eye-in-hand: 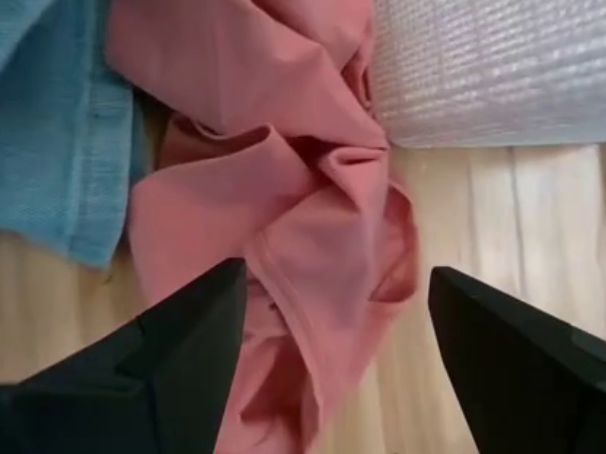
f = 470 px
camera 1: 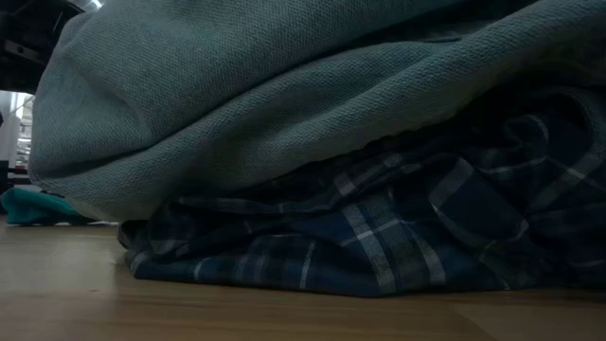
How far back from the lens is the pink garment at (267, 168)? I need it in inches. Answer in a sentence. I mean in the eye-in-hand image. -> Relative to the camera, the pink garment at (267, 168) sits at a depth of 6.0 in.
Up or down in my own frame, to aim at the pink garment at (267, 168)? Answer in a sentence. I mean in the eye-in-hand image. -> Pointing the TCP at the pink garment at (267, 168) means moving it in the image up.
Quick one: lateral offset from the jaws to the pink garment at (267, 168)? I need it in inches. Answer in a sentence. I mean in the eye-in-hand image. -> The left-right offset of the pink garment at (267, 168) with respect to the end effector is 0.8 in left.
